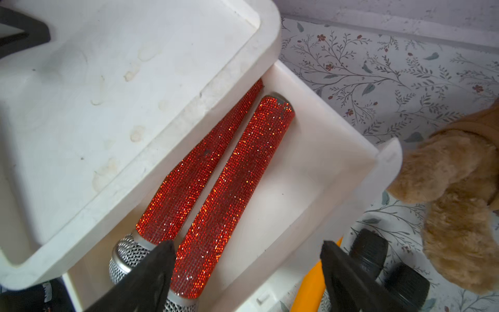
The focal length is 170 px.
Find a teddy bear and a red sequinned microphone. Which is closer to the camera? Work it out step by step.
Teddy bear: pixel (447, 176), depth ~ 20.5 cm
Red sequinned microphone: pixel (201, 247), depth ~ 14.5 cm
Compare the depths: 14.5 < 20.5
Answer: red sequinned microphone
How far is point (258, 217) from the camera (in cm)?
18.6
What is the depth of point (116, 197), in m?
0.12
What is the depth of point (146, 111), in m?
0.14
